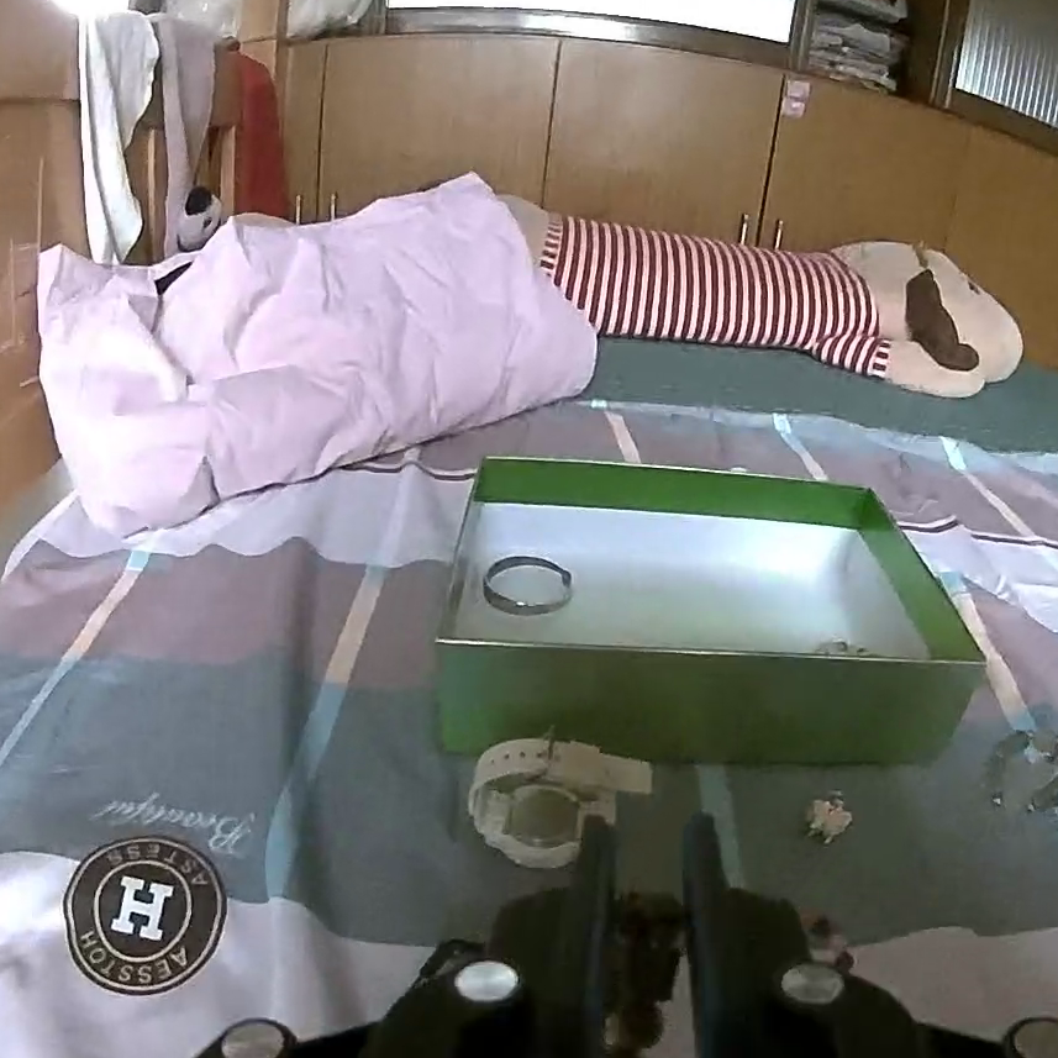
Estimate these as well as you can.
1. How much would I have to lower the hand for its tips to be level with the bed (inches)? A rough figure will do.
7
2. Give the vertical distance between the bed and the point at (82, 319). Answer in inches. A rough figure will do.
6
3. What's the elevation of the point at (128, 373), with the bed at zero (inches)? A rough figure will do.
4
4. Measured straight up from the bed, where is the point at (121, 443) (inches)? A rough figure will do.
3
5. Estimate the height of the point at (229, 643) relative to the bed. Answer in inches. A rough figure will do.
0
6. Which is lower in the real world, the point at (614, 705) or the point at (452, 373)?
point at (614, 705)
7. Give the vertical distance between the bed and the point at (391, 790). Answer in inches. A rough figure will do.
0
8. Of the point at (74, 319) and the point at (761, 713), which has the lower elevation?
point at (761, 713)
